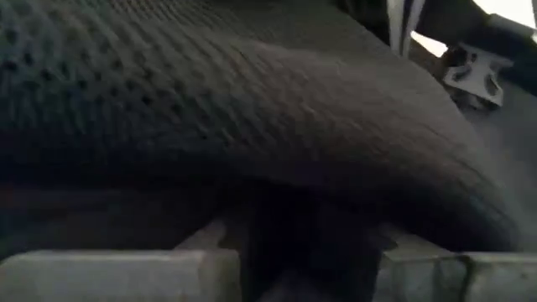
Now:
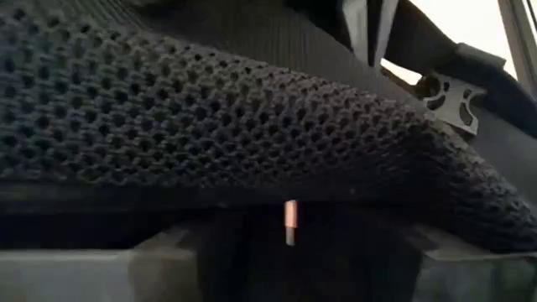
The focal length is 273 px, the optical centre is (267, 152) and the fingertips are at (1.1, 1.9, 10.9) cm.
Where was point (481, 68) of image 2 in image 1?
[509, 39]
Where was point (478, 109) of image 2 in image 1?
[505, 81]
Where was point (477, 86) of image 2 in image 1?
[504, 58]
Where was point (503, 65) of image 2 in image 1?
[532, 34]
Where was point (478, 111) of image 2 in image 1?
[504, 83]
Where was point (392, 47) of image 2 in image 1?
[423, 20]
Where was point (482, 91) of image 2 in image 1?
[509, 64]
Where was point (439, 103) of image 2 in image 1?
[464, 74]
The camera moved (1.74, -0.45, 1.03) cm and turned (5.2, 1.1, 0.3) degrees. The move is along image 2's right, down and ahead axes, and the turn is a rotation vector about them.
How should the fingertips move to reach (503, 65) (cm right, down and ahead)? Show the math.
Match in image 1: (532, 34)
Lens distortion: small, but the shift is too small to rely on once the turn is undone
Depth ≈ 13.9 cm
Right of the camera ≈ 12.2 cm
Down from the camera ≈ -4.5 cm
Offset = (right, down, depth) - fingertips = (12.2, -4.5, 13.9) - (1.1, 1.9, 10.9) = (11.1, -6.4, 3.0) cm
Would closing now pinch that exact spot? no
